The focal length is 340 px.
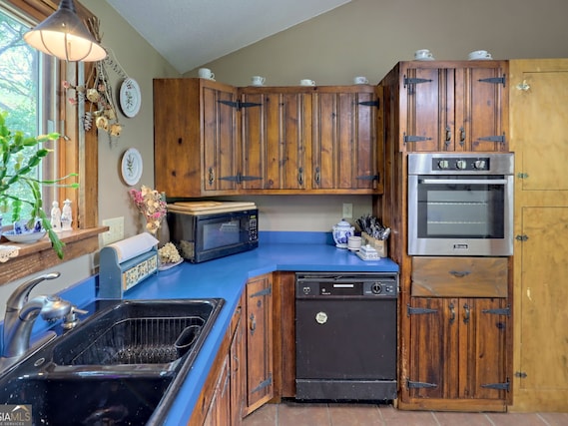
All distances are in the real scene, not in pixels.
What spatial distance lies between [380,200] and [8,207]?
6.86ft

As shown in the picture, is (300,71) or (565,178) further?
(300,71)

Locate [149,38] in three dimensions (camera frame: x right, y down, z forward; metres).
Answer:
(-0.81, -1.05, 2.07)

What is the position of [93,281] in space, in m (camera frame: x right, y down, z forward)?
(-0.82, 0.30, 1.48)

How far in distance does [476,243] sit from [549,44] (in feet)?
5.78

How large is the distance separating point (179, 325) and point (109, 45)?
1357 millimetres

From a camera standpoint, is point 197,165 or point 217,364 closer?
point 217,364

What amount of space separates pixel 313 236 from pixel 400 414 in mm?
1325

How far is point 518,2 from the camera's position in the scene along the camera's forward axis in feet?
8.41

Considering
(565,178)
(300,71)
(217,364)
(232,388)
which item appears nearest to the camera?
(217,364)

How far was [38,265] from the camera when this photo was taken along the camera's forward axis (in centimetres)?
115

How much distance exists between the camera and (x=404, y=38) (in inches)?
104

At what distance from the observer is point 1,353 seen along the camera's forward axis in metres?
1.00

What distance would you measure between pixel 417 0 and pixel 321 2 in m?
0.75

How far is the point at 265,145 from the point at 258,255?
779 mm

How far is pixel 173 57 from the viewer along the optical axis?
7.89 ft

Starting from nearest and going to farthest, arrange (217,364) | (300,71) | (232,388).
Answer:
(217,364) < (232,388) < (300,71)

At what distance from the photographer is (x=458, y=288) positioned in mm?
2057

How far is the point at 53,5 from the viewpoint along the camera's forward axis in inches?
51.3

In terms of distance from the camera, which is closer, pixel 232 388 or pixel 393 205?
pixel 232 388

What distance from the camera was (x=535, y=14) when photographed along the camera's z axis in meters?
2.56

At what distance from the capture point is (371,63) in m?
2.66

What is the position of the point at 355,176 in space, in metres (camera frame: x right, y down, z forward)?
(0.50, -0.26, 2.40)
